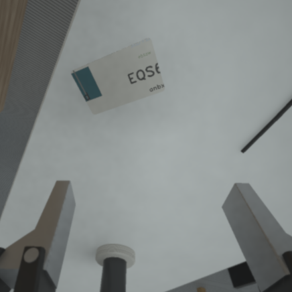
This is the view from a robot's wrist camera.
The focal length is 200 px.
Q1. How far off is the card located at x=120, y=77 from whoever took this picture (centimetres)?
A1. about 20.4 centimetres

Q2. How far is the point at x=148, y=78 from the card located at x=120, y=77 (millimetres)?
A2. about 30 millimetres

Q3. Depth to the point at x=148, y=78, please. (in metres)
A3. about 0.207 metres

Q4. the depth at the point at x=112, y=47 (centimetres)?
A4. about 18.7 centimetres

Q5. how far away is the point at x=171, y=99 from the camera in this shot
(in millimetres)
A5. about 224 millimetres

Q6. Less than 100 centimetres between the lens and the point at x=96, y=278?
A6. yep

